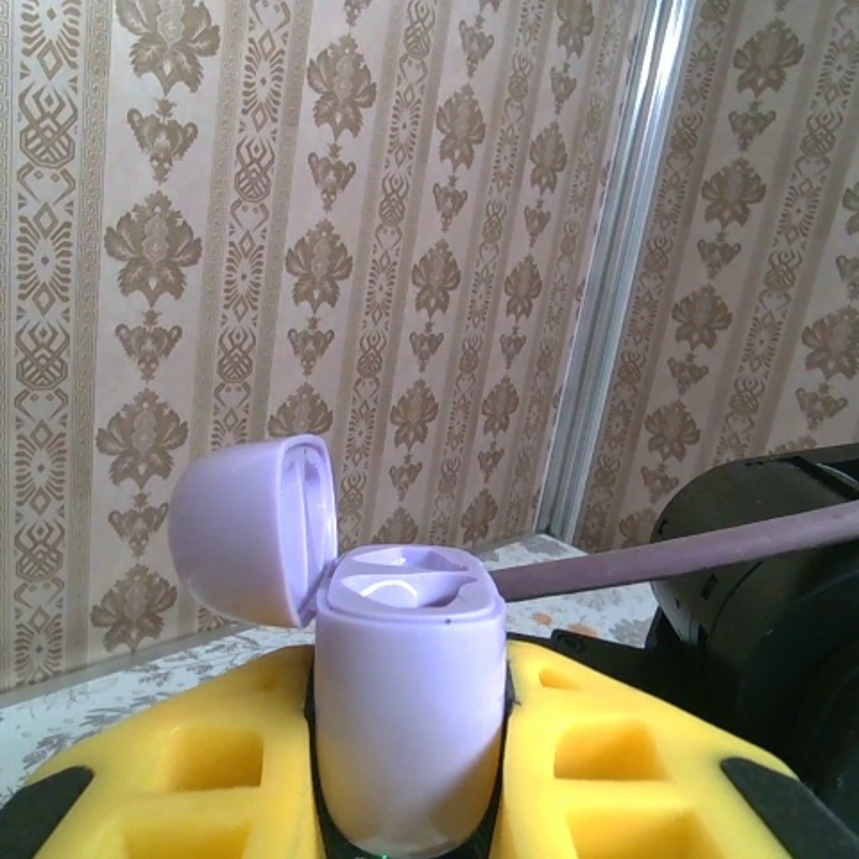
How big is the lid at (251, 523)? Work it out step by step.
Physical size: about 2.0 cm
Edges: (248, 443), (257, 624)
Apparent size = sqrt((257 - 248)^2 + (624 - 443)^2) = 181 px
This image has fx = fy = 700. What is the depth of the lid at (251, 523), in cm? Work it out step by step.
Distance = focal length * physical size / apparent size = 700 * 2.0 / 181 = 7.7 cm
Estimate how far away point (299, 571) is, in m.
0.078
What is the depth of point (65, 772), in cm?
6.3
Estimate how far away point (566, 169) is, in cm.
75.8
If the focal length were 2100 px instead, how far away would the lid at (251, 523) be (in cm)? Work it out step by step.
Distance = focal length * physical size / apparent size = 2100 * 2.0 / 181 = 23.2 cm
